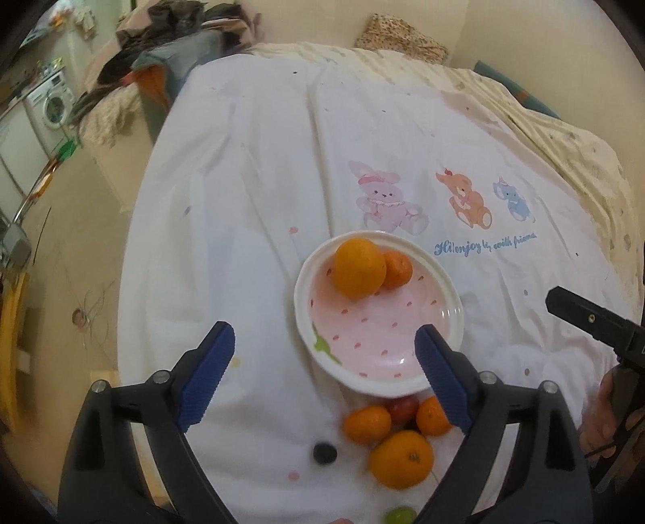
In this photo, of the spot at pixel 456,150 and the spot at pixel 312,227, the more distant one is the spot at pixel 456,150.
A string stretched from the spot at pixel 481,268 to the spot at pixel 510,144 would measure 22.8 inches.
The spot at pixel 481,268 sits 12.5 inches from the camera.
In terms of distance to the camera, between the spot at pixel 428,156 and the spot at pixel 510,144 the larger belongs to the spot at pixel 510,144.
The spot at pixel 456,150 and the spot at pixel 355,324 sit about 18.5 inches from each other.
